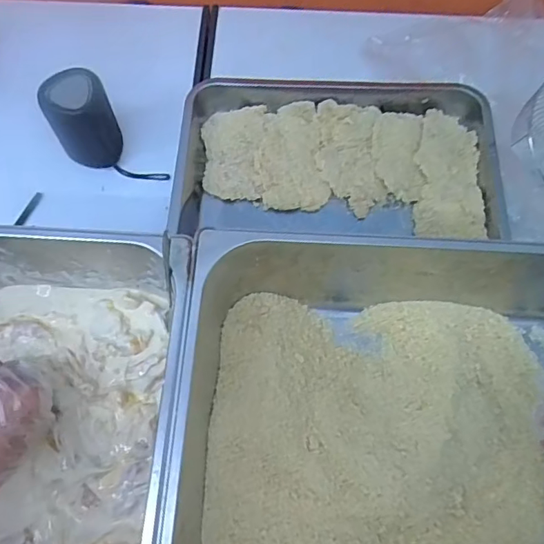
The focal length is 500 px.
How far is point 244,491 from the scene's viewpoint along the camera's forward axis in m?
0.462

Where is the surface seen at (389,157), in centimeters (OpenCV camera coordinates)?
(14.7, -14.3, 62.0)

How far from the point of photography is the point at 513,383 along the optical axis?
51.6 cm

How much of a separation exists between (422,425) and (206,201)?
0.354 metres

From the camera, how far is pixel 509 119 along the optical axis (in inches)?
23.68

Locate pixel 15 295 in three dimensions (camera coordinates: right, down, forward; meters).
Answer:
(-0.273, 0.025, 0.528)

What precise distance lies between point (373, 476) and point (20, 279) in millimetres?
408

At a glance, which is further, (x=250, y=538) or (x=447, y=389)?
(x=447, y=389)

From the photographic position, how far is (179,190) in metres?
0.577

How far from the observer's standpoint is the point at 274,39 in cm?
71.9

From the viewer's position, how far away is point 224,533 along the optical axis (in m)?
0.443

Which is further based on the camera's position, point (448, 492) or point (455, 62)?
point (455, 62)

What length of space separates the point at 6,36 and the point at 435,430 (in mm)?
742

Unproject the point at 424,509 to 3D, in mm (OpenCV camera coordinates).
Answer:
(144, 224, 467)

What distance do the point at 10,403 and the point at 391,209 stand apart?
1.490 ft

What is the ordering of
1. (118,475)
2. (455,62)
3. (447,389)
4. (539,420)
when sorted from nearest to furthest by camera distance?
(539,420) → (118,475) → (447,389) → (455,62)

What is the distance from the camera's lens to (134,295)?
0.522 metres

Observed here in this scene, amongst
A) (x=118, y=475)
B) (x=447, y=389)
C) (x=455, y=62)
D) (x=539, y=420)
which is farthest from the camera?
(x=455, y=62)

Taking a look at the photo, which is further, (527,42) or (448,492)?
(527,42)

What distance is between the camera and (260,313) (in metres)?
0.528

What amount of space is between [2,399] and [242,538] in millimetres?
239

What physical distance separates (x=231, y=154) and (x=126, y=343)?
271mm

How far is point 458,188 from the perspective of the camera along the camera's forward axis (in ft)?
1.938
